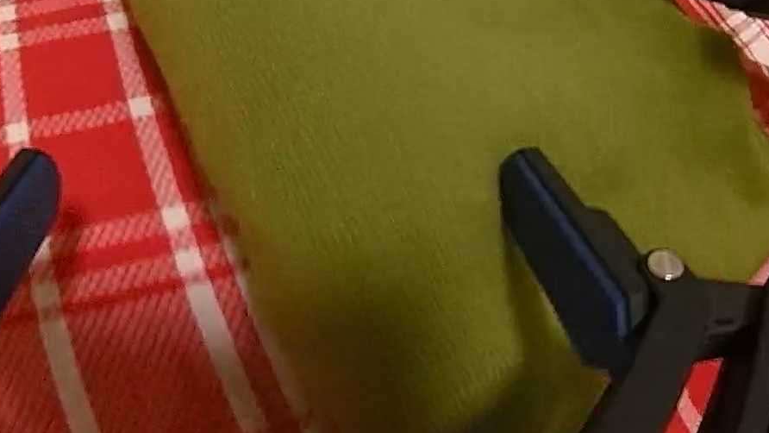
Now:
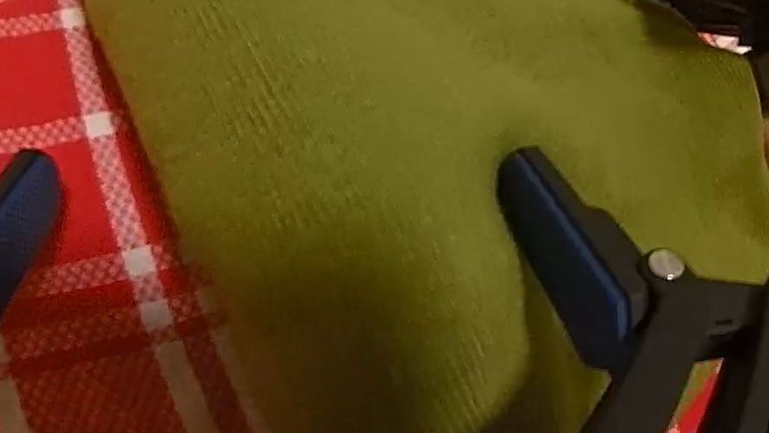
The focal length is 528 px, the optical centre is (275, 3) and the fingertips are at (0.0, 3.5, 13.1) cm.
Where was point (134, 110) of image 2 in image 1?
[174, 94]
